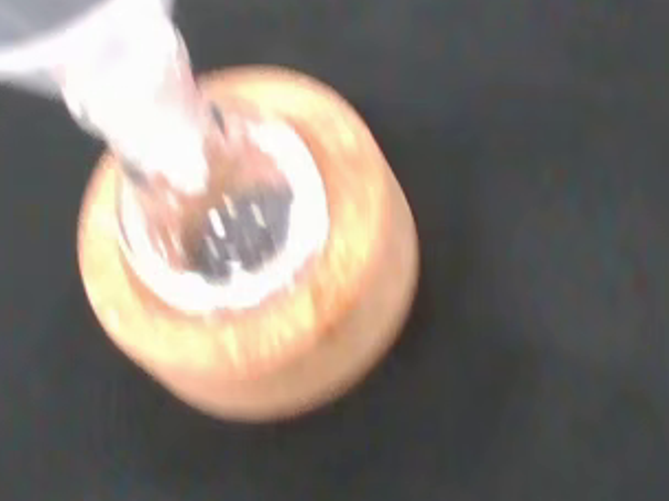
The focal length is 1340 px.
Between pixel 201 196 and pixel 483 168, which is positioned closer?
pixel 201 196

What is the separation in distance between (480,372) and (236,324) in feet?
0.197

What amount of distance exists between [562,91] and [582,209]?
35 mm

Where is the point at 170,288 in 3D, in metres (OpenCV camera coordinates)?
(-0.038, 0.009, 0.309)

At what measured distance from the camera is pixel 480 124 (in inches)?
13.77

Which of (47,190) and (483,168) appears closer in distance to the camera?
(483,168)

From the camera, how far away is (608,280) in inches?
12.61

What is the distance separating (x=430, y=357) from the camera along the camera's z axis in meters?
0.325

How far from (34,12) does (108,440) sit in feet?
0.389

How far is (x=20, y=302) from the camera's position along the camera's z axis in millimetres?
367

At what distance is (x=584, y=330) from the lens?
31.7cm

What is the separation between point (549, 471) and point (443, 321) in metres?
0.046

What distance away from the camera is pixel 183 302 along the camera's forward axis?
0.308 meters

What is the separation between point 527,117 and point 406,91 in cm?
3.5

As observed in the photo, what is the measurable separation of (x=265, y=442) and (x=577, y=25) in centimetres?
13.6

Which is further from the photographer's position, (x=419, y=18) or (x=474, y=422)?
(x=419, y=18)

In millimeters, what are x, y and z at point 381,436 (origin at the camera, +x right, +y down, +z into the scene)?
(11, 45, 320)

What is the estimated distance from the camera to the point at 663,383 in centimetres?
30.5

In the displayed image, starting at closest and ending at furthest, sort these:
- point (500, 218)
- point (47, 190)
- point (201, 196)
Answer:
point (201, 196) < point (500, 218) < point (47, 190)

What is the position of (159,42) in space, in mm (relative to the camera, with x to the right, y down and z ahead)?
(-33, -40, 258)

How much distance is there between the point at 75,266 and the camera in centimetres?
36.6

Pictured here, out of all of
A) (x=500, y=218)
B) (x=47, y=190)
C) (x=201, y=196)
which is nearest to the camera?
(x=201, y=196)

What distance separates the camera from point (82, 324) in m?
0.358
